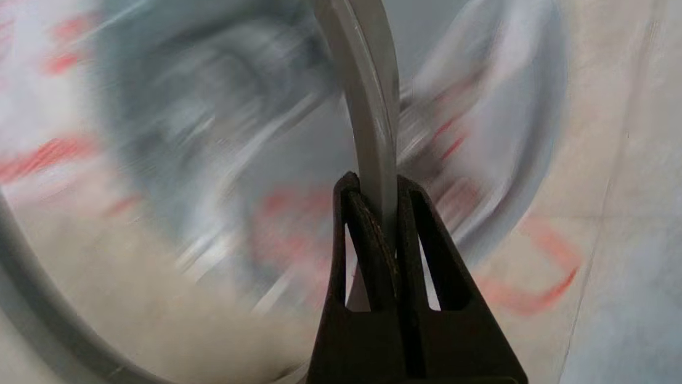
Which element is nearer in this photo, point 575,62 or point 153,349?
point 575,62

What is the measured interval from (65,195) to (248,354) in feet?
1.12

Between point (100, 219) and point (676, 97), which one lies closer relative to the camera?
point (676, 97)

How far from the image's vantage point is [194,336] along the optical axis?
0.62 metres

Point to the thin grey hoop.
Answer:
(372, 97)

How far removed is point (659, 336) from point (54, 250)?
2.861 feet

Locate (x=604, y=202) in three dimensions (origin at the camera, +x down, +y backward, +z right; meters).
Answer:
(0.013, -0.479, 0.329)

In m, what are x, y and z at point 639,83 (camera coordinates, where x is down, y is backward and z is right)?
(-0.120, -0.426, 0.331)

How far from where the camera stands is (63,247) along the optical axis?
57.7cm

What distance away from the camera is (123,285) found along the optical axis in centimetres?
59.4

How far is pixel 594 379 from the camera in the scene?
564mm

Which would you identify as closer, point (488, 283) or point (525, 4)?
point (525, 4)

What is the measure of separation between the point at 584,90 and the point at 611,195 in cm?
13.8

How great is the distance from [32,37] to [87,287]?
35.3cm

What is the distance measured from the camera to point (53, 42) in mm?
444

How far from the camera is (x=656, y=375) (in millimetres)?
550

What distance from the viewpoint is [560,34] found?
16.43 inches

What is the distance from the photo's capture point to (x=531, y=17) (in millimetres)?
412
